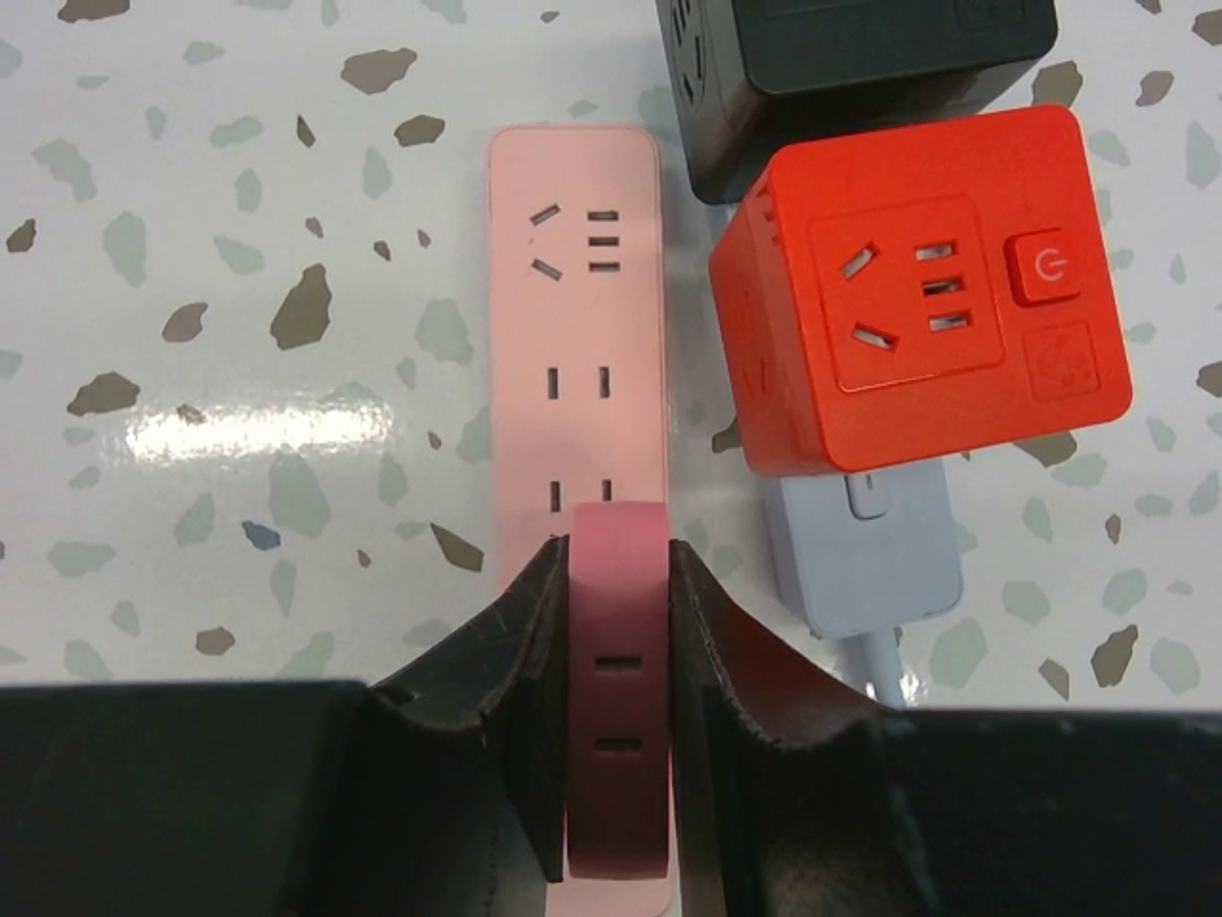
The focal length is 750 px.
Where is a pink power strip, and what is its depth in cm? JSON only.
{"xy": [575, 191], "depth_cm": 18.6}
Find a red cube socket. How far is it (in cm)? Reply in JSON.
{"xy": [913, 295], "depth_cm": 13.1}
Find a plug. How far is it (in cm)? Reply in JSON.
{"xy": [770, 75], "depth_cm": 13.0}
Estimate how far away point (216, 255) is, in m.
0.21
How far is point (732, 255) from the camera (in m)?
0.16
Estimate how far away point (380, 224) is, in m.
0.21
